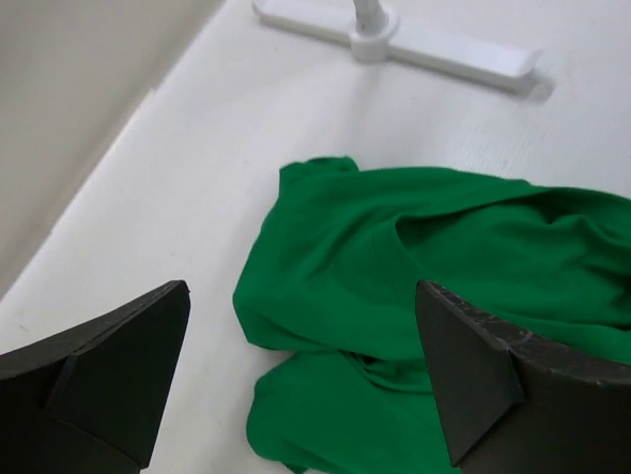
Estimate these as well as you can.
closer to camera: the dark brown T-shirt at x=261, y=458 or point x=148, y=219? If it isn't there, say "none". none
